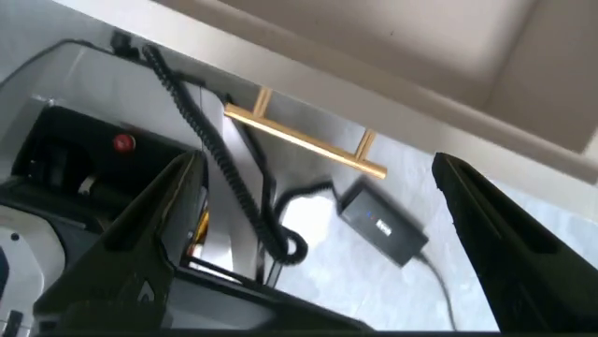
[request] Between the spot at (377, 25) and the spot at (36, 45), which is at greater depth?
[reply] The spot at (36, 45).
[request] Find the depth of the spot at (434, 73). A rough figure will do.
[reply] 322 mm.
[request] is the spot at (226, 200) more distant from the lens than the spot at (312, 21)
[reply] Yes.
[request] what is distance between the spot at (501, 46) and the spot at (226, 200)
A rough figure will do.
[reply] 458 mm.
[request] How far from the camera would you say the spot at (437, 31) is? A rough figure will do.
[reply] 320 mm.
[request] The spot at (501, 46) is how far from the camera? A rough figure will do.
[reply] 318 mm.
